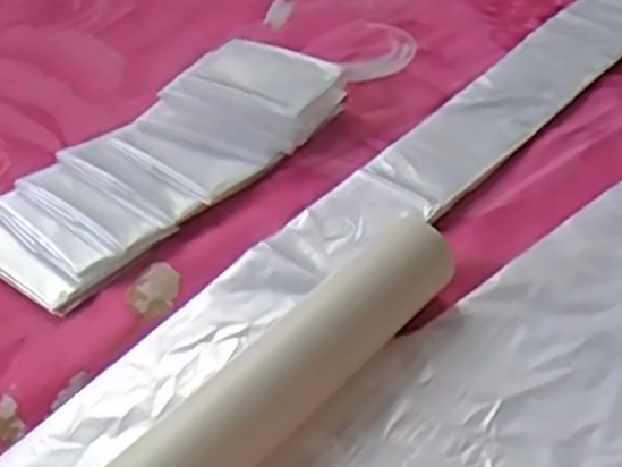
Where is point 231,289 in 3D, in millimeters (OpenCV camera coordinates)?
(-39, 27, 426)

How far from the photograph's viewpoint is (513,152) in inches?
19.70

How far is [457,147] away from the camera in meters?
0.499

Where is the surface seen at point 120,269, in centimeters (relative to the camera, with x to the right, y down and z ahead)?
(-9.7, 1.8, 44.8)

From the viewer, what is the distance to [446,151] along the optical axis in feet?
1.631

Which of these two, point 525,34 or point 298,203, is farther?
point 525,34

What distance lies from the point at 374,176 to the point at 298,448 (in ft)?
0.569

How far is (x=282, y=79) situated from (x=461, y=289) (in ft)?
0.557

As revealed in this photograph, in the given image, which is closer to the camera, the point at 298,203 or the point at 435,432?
the point at 435,432

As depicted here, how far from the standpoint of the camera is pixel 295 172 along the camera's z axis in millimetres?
501

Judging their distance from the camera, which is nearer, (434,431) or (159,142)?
(434,431)

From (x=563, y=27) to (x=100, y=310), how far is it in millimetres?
354

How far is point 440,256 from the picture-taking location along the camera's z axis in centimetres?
40.6

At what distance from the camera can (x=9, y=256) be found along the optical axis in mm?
448

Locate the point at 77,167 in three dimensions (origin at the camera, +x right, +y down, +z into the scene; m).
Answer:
(-0.128, -0.036, 0.482)

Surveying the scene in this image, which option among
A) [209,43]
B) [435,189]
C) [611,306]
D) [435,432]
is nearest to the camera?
[435,432]

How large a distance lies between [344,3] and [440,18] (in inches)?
2.70

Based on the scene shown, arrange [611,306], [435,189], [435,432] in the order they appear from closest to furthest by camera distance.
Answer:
[435,432], [611,306], [435,189]

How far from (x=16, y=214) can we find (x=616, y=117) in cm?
34.6

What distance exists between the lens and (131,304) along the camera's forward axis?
427mm

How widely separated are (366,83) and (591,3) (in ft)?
0.570

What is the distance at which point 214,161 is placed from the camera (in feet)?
1.604

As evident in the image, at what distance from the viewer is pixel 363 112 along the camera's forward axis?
0.539 m
